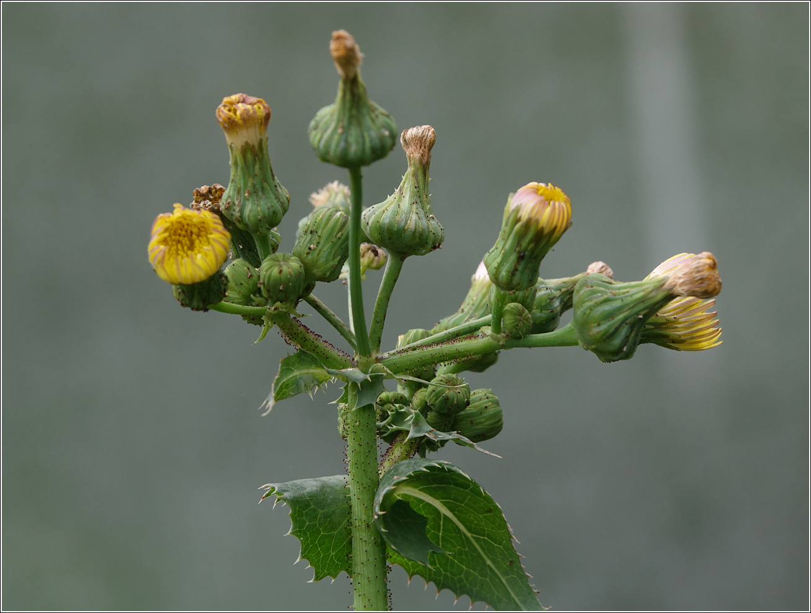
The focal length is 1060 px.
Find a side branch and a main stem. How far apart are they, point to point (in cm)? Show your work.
Side branch: pixel (473, 348), depth ≈ 14.5 cm
Main stem: pixel (362, 440), depth ≈ 14.6 cm
Offset in the image plane ≈ 2.0 cm
Depth offset = 14.6 - 14.5 = 0.1 cm
Distance = √(offset in the image plane² + depth offset²) = √(2.0² + 0.1²) = 2.0 cm
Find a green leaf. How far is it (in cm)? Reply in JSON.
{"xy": [451, 533], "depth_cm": 15.4}
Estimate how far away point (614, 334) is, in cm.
13.9
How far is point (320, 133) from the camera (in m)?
0.13
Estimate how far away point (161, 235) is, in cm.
13.5
